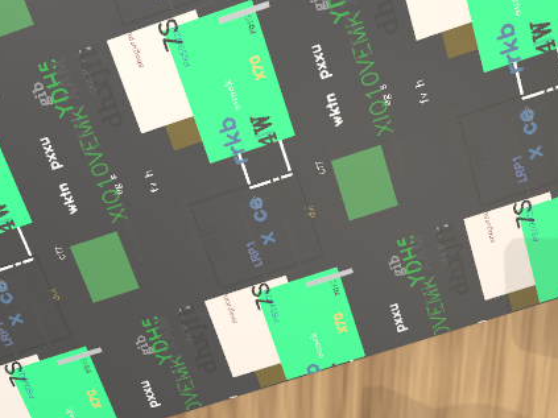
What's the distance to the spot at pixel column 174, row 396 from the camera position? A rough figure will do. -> 22 centimetres
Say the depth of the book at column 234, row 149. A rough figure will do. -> 20 centimetres
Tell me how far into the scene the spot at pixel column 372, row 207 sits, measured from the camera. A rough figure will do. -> 21 centimetres
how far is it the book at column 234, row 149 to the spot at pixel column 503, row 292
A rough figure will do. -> 9 centimetres
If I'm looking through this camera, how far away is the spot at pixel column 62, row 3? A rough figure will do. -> 19 centimetres
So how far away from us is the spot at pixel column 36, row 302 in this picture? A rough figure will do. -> 21 centimetres
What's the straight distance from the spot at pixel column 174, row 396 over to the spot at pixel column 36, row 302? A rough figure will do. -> 5 centimetres
